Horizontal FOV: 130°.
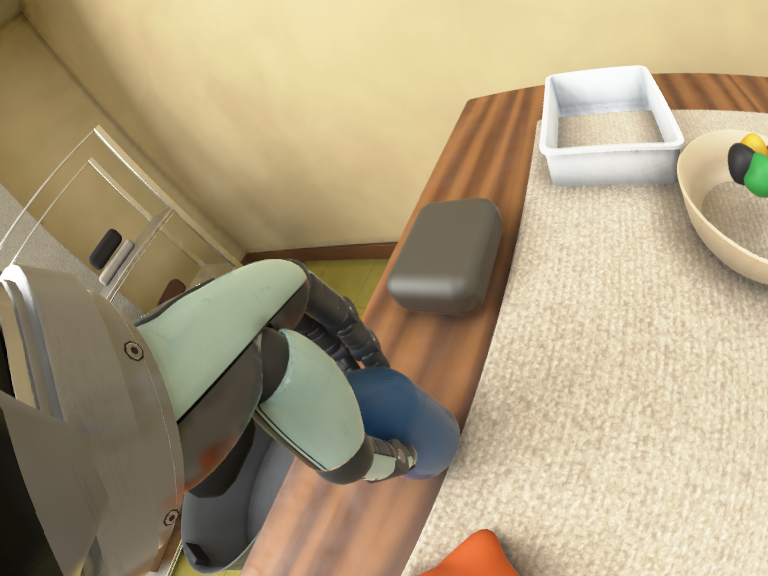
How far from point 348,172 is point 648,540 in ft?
4.247

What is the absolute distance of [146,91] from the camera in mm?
1165

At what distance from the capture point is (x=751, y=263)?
13.1 cm

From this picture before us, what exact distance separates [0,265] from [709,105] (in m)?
2.481

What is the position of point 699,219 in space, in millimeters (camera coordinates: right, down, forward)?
(229, -50, 167)

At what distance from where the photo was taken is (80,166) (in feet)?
4.419

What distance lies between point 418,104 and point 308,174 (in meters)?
0.622

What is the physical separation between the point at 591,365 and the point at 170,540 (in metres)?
1.924

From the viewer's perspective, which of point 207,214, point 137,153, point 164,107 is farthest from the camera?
point 207,214

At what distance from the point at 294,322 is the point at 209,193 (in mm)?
2055

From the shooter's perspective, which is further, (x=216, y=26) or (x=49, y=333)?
(x=216, y=26)

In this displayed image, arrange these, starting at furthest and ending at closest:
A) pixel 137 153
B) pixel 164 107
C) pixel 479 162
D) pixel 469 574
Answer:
pixel 137 153 → pixel 164 107 → pixel 479 162 → pixel 469 574

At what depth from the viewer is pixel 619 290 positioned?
21.5 cm

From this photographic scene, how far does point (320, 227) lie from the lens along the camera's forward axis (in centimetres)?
165.2

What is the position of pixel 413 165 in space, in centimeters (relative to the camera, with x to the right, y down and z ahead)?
(9.9, -40.9, 108.0)

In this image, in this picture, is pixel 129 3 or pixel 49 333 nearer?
pixel 49 333

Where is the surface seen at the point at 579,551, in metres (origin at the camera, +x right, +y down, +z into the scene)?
(0.113, 0.153, 0.131)

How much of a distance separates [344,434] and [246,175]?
1.662 m

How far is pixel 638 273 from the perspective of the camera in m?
0.212

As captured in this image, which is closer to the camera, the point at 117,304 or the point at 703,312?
the point at 703,312

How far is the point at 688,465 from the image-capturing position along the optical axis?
0.123 metres

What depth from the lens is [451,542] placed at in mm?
173

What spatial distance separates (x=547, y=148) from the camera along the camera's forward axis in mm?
282
